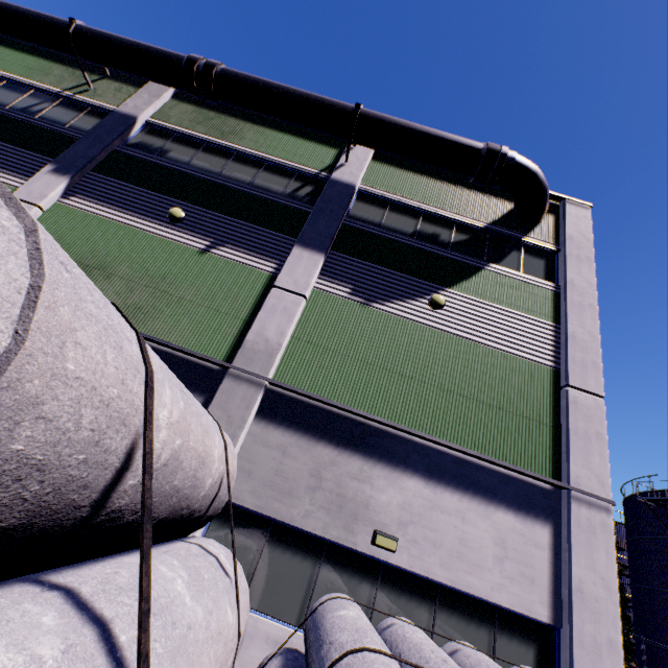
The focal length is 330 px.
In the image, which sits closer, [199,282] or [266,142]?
[199,282]

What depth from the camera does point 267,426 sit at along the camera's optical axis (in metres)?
7.44

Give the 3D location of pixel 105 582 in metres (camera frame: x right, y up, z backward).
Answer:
(-1.61, -1.75, -2.35)

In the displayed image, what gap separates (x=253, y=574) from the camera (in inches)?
246

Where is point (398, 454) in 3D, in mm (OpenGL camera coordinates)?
(1432, -2689, -7449)

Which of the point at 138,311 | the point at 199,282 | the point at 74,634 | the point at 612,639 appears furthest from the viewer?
the point at 199,282

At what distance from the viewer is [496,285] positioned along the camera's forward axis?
10.0 meters

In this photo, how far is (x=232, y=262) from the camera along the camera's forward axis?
30.9 feet

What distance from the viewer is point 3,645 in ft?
4.63

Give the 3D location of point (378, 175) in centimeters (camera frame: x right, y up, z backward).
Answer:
(157, 560, -1183)

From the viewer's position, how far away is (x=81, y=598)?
6.64 feet

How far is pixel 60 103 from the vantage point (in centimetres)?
1207

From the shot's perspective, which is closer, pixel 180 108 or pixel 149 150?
pixel 149 150

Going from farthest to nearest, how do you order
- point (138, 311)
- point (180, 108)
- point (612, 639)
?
point (180, 108) → point (138, 311) → point (612, 639)

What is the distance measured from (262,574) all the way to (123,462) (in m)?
5.50

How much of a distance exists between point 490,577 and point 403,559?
1735mm

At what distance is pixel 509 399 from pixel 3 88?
19.9m

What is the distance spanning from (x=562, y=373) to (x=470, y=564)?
17.4 feet

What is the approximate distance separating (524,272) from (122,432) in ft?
37.7

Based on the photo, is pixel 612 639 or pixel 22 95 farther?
pixel 22 95

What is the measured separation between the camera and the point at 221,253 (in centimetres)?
954

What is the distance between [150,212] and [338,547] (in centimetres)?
1020

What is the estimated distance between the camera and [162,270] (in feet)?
29.7
